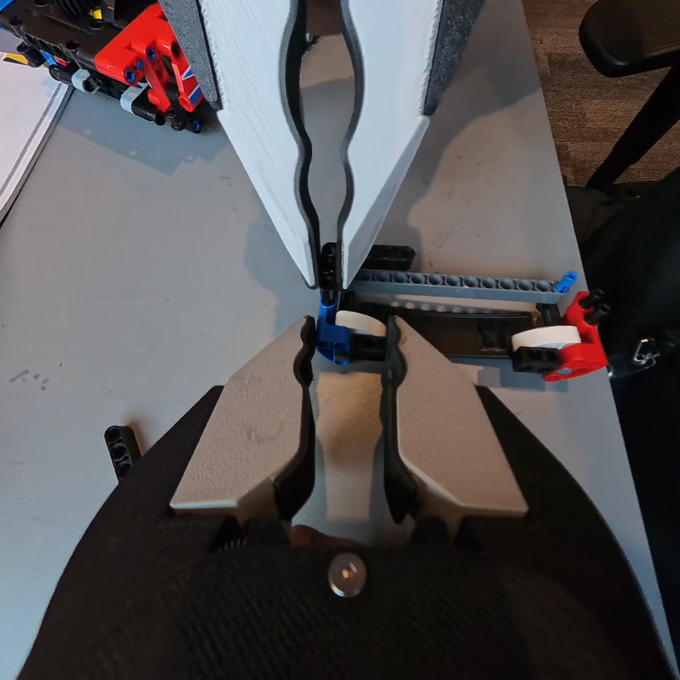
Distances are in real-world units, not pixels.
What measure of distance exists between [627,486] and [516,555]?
131 mm

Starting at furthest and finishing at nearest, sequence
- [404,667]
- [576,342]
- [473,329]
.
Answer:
1. [473,329]
2. [576,342]
3. [404,667]

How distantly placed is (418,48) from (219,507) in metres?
0.122

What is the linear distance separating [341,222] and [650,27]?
14.09 inches

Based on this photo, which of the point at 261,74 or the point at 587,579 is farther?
the point at 261,74

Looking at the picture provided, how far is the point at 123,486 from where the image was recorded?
2.64 inches

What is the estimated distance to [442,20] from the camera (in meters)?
0.084

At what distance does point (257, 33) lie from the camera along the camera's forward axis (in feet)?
0.293

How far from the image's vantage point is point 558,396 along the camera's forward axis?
0.149 m

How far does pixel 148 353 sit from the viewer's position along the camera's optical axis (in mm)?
158

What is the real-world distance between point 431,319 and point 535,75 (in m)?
0.199

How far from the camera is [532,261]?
172 millimetres

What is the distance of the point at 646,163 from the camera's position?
3.382ft

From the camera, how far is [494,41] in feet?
0.745

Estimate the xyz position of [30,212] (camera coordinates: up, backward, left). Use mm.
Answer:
(69, -183, 168)

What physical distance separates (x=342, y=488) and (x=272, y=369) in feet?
0.232

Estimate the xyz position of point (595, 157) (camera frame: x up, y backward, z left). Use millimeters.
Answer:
(597, -1045, -844)

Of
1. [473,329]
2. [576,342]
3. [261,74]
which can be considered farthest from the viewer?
[473,329]

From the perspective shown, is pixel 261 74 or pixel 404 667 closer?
pixel 404 667

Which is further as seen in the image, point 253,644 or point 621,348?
point 621,348

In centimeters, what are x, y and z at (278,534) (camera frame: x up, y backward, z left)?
(-3.6, -5.7, 1.1)

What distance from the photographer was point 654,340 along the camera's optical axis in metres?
0.148

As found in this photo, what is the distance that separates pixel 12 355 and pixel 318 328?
0.149 meters
